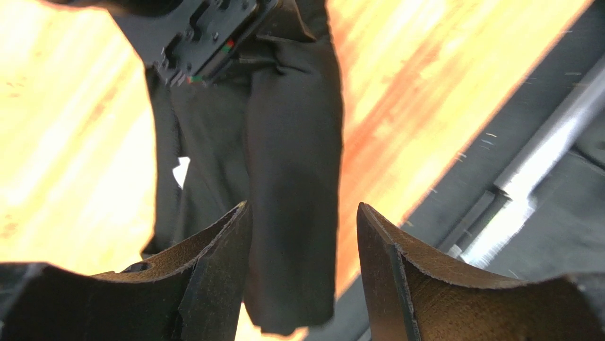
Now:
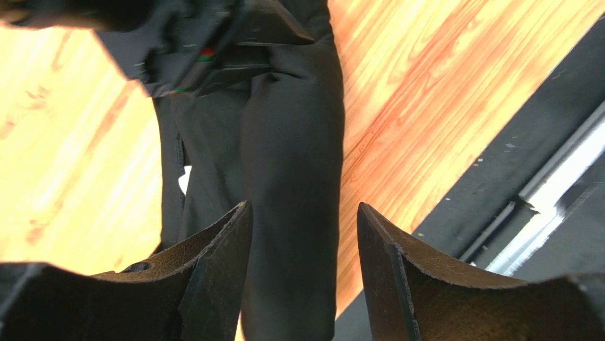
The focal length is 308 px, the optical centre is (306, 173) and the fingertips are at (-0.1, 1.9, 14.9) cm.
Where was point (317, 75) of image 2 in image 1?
[322, 71]
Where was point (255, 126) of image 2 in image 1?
[258, 117]
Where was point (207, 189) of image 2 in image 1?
[206, 180]
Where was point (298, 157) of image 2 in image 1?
[299, 147]
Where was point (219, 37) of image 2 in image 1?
[243, 28]
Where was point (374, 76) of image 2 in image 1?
[368, 75]
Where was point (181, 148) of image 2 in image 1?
[177, 139]
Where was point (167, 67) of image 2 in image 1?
[187, 55]
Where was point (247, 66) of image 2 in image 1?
[256, 58]
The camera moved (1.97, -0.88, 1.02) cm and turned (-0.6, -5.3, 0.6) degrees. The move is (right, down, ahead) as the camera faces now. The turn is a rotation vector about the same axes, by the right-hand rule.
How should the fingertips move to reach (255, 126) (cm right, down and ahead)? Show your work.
Match in image 1: (258, 117)
Lens distortion: small
With the camera's turn undone = (258, 117) rotated by (0.6, 5.3, -0.6) degrees = (286, 115)
Shift in x = 286 - 255 = 31 px
Pixels from centre = 286 - 306 = -20 px
Depth = (focal length · move right - pixels from centre · move ahead) / shift = (308 · 1.97 - (-20) · 1.02) / 31 = (606.76 - (-20.4)) / 31 = 627.16 / 31 = 20.2 cm
Right of the camera = (x - centre x) · depth / focal length = (255 - 306) · 20.2 / 308 = -3.3 cm
Down from the camera = (y - centre y) · depth / focal length = (126 - 173) · 20.2 / 308 = -3.1 cm
Offset = (right, down, depth) - fingertips = (-3.3, -3.1, 20.2) - (-0.1, 1.9, 14.9) = (-3.2, -5.0, 5.3) cm
Is that point where the fingertips would close? no
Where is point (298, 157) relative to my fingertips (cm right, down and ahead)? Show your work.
Match in image 1: (299, 147)
Lens distortion: small
With the camera's turn undone = (299, 147) rotated by (0.6, 5.3, -0.6) degrees = (327, 144)
Shift in x = 327 - 298 = 29 px
Pixels from centre = 327 - 306 = 21 px
Depth = (focal length · move right - pixels from centre · move ahead) / shift = (308 · 1.97 - 21 · 1.02) / 29 = (606.76 - 21.42) / 29 = 585.34 / 29 = 20.2 cm
Right of the camera = (x - centre x) · depth / focal length = (298 - 306) · 20.2 / 308 = -0.5 cm
Down from the camera = (y - centre y) · depth / focal length = (157 - 173) · 20.2 / 308 = -1.0 cm
Offset = (right, down, depth) - fingertips = (-0.5, -1.0, 20.2) - (-0.1, 1.9, 14.9) = (-0.4, -2.9, 5.3) cm
Is that point where the fingertips would close? no
